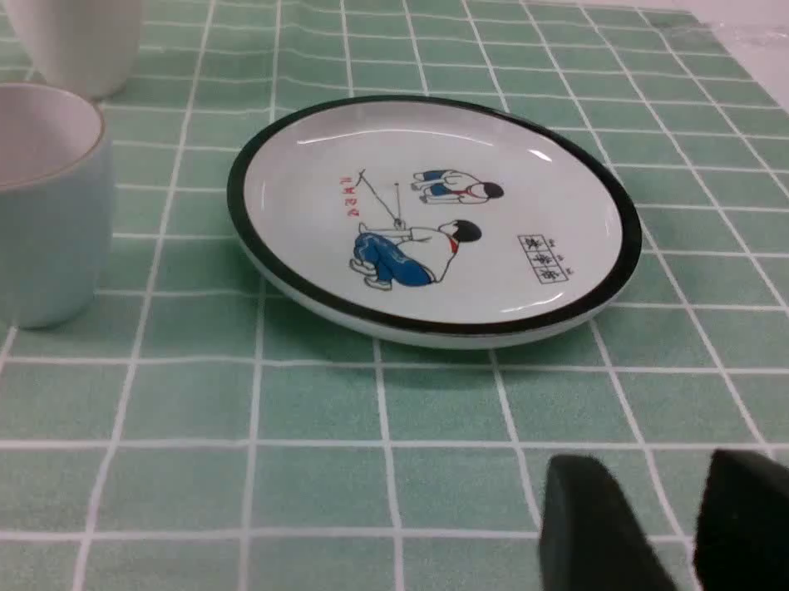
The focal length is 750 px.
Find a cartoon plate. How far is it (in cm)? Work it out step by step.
Position in the image: (434, 221)
Edge pixels: (228, 197), (640, 248)
Apparent size = sqrt((640 - 228)**2 + (248 - 197)**2) = 415 px
Physical size ~ 18.7 cm
Distance from the camera = focal length * physical size / apparent size = 750 * 18.7 / 415 = 33.8 cm
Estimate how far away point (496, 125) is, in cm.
41.6
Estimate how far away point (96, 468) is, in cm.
25.5
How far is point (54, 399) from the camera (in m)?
0.275
